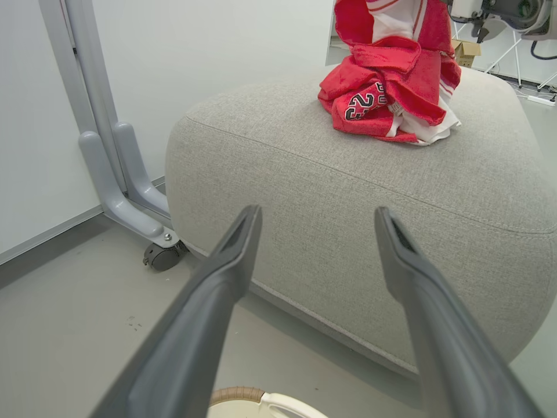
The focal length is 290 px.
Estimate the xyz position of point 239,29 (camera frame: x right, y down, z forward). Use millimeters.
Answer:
(-106, -497, 777)

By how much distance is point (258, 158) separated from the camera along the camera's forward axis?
357 millimetres

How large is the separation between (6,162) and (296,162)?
18.93 inches

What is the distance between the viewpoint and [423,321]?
0.216 feet

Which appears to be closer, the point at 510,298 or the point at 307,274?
the point at 510,298

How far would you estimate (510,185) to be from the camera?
0.902 ft

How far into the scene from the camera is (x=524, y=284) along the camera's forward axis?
0.249 metres

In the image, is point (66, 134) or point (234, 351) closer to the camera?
point (234, 351)

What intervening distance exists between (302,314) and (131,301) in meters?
0.324

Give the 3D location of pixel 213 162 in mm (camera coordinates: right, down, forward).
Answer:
(-86, -62, 389)

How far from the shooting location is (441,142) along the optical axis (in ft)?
1.063

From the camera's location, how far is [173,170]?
44.6cm

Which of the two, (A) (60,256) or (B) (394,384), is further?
(A) (60,256)

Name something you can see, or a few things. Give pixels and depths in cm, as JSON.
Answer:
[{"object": "seat", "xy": [343, 191], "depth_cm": 30.7}, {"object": "caster", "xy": [161, 255], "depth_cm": 58.7}]

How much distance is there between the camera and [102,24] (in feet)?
1.684

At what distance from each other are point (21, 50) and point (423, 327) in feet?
2.050

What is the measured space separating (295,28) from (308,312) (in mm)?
974

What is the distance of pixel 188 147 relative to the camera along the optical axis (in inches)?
16.31
